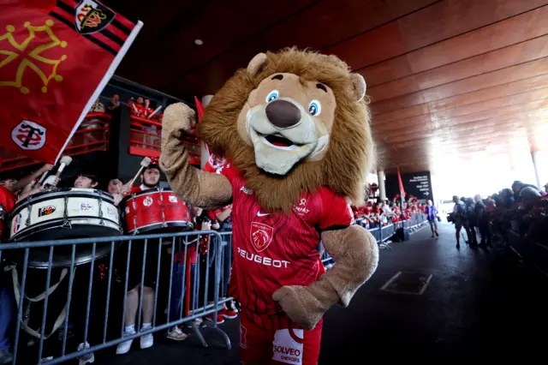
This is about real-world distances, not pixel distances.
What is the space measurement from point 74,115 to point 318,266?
94.2 inches

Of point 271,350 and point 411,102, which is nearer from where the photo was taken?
point 271,350

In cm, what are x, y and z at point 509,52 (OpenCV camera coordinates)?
(461, -254, 538)

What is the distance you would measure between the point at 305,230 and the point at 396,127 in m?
9.78

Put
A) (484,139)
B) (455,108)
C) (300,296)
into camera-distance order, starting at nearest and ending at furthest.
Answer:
(300,296)
(455,108)
(484,139)

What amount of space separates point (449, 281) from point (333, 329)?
9.38 feet

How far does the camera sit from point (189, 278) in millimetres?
3039

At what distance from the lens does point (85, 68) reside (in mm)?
2352

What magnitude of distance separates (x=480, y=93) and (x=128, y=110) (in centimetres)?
876

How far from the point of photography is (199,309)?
2916 millimetres

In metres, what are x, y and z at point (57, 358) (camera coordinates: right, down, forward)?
(-1.43, 1.16, 1.82)

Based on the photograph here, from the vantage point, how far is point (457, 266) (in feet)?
19.0

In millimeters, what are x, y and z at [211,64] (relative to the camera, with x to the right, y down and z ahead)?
(-1211, -2297, 5355)

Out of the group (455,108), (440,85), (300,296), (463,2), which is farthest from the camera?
(455,108)

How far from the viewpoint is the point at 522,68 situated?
6.02 meters

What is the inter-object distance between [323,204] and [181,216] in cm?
175

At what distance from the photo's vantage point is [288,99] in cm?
117

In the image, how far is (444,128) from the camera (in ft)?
33.1

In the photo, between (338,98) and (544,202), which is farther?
(544,202)

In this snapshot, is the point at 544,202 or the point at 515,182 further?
the point at 515,182

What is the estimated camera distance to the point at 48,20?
219 centimetres

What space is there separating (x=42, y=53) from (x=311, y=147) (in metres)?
2.40

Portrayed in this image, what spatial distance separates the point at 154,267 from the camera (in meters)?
2.83
